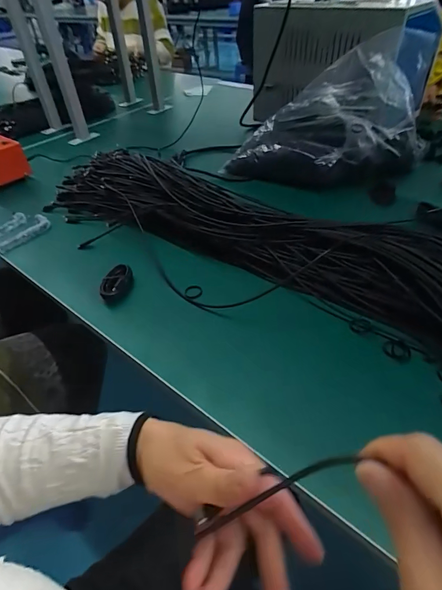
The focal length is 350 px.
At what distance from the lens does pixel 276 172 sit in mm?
741

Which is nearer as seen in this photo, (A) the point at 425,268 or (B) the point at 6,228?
(A) the point at 425,268

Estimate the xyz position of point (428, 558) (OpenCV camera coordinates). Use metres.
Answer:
(0.083, 0.105, 0.139)

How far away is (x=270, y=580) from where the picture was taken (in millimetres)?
218

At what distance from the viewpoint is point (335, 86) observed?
0.769m

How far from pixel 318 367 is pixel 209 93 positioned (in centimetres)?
123.6

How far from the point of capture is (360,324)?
0.469m

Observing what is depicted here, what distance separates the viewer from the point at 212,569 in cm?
22.5

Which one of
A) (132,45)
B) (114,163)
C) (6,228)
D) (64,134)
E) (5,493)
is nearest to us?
(5,493)

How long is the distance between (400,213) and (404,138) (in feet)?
0.717

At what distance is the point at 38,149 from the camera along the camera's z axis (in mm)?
937

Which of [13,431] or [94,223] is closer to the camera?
[13,431]

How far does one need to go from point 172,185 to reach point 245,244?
186mm

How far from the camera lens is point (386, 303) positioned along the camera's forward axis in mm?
465

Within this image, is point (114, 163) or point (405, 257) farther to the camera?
point (114, 163)

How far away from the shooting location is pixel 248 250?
0.548 m

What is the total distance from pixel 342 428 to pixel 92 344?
0.495 meters

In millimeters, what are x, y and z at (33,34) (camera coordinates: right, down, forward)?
(-538, -748, 996)

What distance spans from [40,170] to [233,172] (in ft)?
1.616

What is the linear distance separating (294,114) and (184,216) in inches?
16.86

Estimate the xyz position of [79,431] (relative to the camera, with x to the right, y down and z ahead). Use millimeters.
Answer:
(-114, 110, 279)

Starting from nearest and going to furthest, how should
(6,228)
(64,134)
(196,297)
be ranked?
1. (196,297)
2. (6,228)
3. (64,134)

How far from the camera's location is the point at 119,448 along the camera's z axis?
0.266m
